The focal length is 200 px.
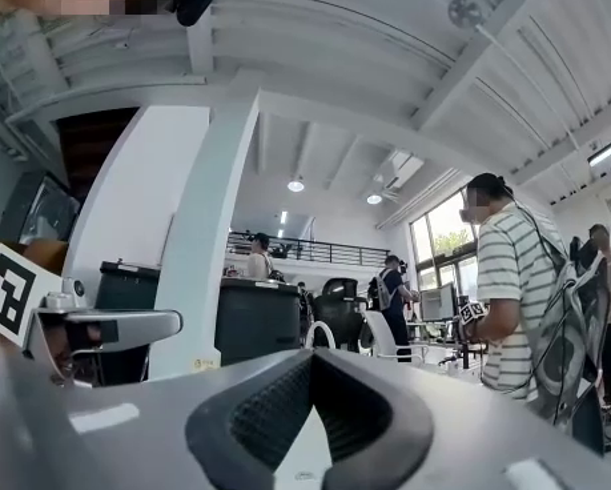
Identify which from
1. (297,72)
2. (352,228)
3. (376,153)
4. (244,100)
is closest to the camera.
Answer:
(244,100)

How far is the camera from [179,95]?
4.249 ft

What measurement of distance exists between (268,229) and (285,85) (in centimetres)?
647.5

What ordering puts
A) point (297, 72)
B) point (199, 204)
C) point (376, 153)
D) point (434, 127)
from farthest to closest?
1. point (376, 153)
2. point (434, 127)
3. point (297, 72)
4. point (199, 204)

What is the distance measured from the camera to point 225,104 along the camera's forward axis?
114.4 centimetres

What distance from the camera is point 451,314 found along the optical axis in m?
1.986

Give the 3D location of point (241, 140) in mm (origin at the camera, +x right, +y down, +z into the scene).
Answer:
(-378, -617, 1087)

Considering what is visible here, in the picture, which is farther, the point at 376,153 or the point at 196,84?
the point at 376,153

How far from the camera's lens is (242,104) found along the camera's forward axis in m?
1.175

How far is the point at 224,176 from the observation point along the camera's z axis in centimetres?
96.3

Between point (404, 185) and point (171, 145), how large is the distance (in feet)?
22.589

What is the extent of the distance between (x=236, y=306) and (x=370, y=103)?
1936 mm

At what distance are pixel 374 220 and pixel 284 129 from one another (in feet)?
16.810

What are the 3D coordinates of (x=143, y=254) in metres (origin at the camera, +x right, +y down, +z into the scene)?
(-1.603, 0.091, 1.682)

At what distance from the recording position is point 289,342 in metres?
1.129

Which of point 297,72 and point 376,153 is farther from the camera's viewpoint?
point 376,153

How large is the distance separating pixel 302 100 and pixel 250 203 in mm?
6494

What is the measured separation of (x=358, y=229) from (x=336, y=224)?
1008mm

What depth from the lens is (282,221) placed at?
25.608 ft

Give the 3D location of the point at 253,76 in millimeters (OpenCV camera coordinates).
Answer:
(-419, -1342, 1312)

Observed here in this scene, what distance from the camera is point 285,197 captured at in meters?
7.786

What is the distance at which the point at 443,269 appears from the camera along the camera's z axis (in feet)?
18.303

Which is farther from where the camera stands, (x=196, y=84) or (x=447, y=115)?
(x=447, y=115)
